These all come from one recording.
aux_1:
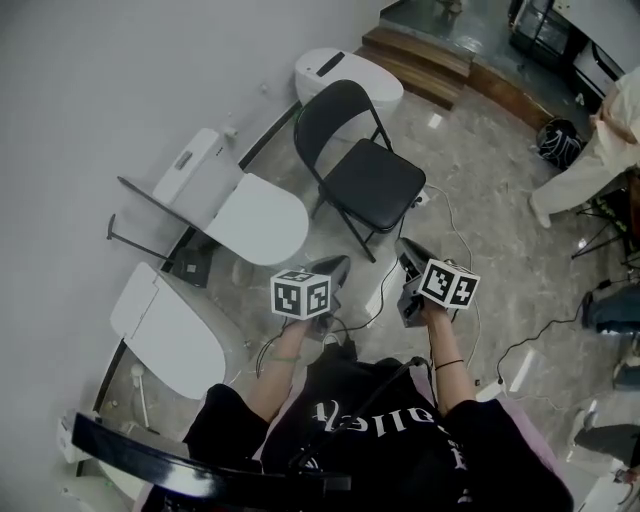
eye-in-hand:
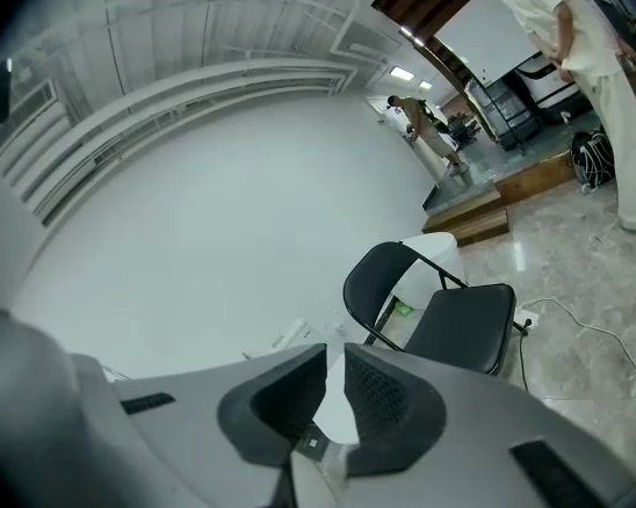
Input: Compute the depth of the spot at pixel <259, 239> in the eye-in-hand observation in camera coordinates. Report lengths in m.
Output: 1.25 m
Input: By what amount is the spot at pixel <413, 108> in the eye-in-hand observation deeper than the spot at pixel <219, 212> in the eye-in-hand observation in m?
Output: 1.16 m
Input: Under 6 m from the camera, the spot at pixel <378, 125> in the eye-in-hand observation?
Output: Yes
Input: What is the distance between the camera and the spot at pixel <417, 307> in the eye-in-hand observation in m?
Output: 1.27 m
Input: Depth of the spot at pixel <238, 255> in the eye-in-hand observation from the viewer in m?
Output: 1.17 m
